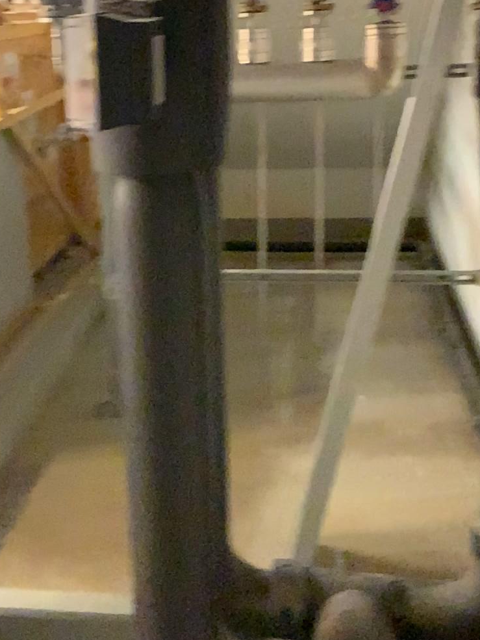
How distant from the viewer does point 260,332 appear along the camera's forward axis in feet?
13.2

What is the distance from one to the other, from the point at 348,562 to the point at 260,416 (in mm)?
1006

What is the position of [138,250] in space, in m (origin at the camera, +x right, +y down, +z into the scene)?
(-0.16, -0.11, 1.61)

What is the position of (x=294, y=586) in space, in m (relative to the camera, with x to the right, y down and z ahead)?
(0.11, 0.54, 2.16)

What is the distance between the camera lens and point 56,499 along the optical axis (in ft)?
10.7

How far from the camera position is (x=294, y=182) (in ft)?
12.1

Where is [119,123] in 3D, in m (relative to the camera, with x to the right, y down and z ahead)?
(-0.17, -0.28, 1.47)

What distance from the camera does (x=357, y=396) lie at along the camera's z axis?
3.89m

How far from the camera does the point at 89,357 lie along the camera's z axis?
174 inches

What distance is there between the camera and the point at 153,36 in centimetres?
139

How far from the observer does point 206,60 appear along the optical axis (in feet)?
4.94

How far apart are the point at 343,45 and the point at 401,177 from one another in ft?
3.73

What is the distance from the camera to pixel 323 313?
396 cm

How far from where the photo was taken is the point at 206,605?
1.85m
